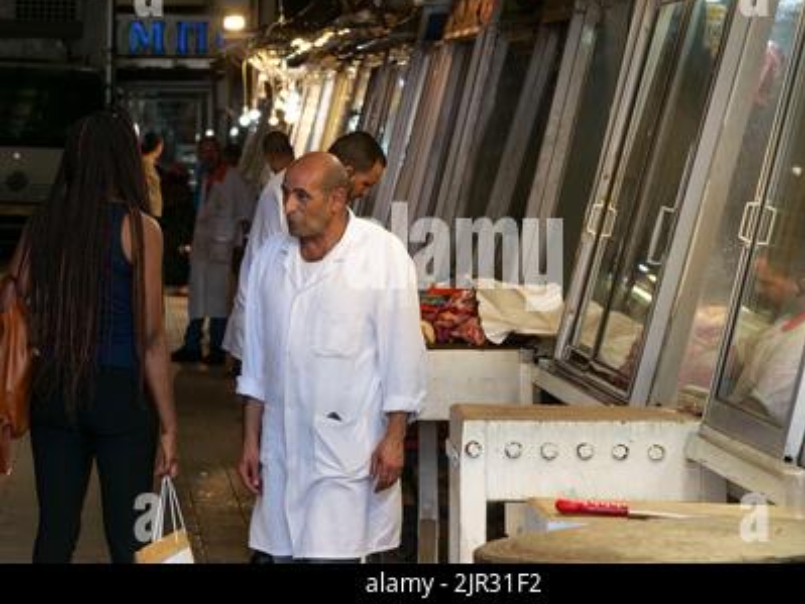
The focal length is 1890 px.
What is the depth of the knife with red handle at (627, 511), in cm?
549.6
